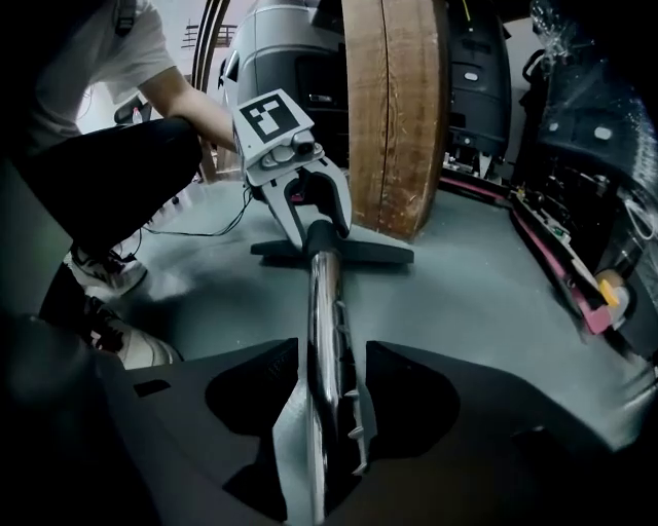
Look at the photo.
> Is point <189, 270> farther from the camera than point <451, 344>, or is it the other way around?
Of the pair point <189, 270> and point <451, 344>, the one farther out is point <189, 270>.
> In three-dimensional space, how far apart are point <193, 222> and point <451, 344>?
Point <193, 222> and point <451, 344> sit about 798 mm from each other.
> At what distance from the camera does point <277, 321> appear?
The z-distance from the camera to point <277, 321> is 188 mm.
